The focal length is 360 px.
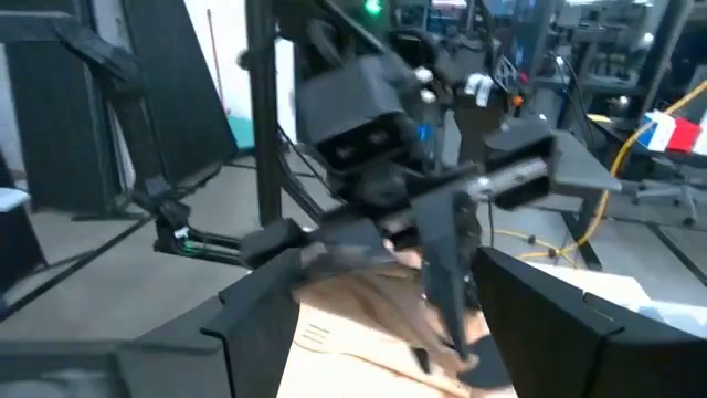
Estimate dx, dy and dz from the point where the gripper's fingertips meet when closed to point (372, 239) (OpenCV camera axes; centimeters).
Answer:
(-0.4, 0.2, 7.5)

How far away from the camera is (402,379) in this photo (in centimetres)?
54.2

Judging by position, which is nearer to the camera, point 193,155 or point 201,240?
point 201,240

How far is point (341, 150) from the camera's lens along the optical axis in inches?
6.98

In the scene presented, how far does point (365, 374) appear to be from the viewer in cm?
54.6

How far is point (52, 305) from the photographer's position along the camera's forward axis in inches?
68.96

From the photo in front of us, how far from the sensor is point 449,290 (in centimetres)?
16.3

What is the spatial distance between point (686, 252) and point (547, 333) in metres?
3.247

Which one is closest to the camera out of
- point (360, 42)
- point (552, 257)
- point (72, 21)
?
point (360, 42)

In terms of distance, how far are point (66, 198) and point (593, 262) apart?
3675mm

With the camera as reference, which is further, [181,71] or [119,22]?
[181,71]

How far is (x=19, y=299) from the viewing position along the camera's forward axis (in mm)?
1770

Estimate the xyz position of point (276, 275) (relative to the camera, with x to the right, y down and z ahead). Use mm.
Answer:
(-20, 18, 85)

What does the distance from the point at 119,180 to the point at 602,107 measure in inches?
167.01

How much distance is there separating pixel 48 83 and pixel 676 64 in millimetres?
4892

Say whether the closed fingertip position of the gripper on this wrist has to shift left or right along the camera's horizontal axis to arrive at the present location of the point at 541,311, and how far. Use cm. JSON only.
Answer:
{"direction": "right", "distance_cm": 2.7}

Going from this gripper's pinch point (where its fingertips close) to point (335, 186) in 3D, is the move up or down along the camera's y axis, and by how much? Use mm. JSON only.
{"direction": "up", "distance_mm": 26}

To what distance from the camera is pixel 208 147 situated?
3.441 meters

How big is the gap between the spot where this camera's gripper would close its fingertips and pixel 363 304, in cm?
7.5

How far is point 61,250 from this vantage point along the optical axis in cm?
215.5

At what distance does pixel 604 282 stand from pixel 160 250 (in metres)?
0.977

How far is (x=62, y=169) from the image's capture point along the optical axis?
2488mm

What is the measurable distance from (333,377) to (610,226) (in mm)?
2921

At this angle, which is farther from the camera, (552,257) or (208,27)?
(208,27)

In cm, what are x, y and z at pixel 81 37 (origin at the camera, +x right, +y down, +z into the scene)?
(-44.3, -25.7, 56.1)

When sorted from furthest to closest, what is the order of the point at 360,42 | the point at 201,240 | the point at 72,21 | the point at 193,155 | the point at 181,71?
1. the point at 193,155
2. the point at 181,71
3. the point at 201,240
4. the point at 72,21
5. the point at 360,42

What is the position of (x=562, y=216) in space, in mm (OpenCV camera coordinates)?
(1626, 136, 2851)
